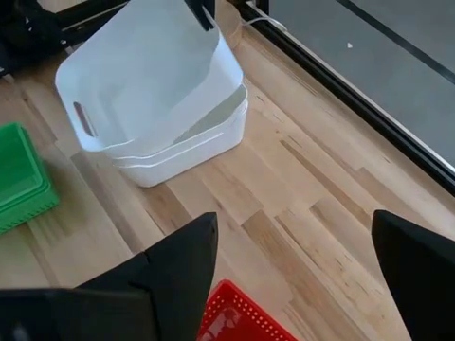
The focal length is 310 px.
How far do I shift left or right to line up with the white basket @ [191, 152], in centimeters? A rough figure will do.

left by 12 cm

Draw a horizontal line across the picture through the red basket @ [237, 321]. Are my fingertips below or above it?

above

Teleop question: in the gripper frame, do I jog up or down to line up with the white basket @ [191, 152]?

down

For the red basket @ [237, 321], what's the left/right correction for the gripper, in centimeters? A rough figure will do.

left by 5 cm

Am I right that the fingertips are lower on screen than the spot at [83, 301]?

no

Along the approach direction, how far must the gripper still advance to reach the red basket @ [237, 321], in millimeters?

166 mm

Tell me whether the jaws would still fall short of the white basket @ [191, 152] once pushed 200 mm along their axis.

yes

